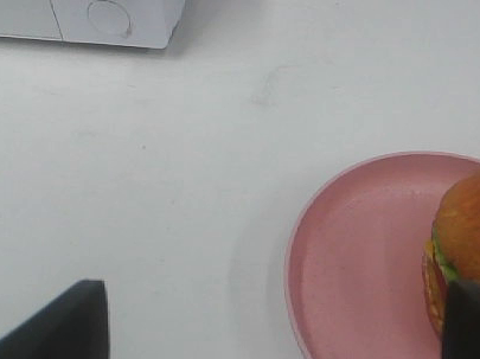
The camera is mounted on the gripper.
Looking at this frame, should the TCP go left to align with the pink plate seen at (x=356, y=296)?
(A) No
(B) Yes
A
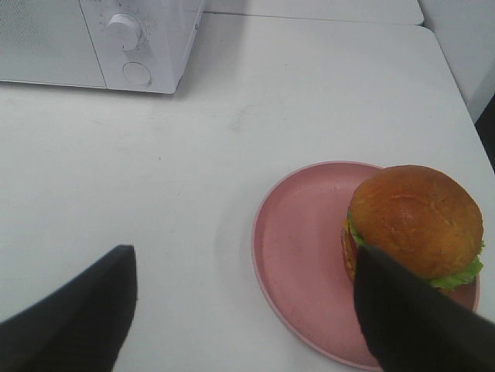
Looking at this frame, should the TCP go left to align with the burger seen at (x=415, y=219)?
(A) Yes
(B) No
B
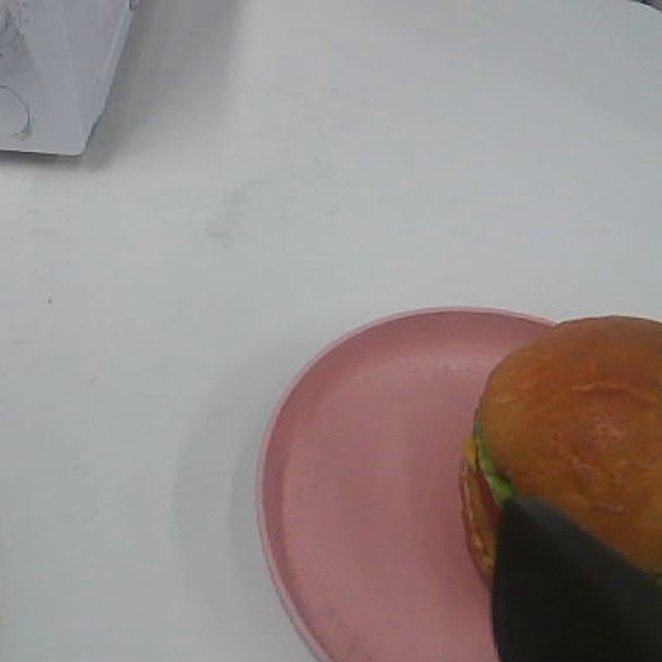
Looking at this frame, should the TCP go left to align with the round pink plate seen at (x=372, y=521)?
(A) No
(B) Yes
A
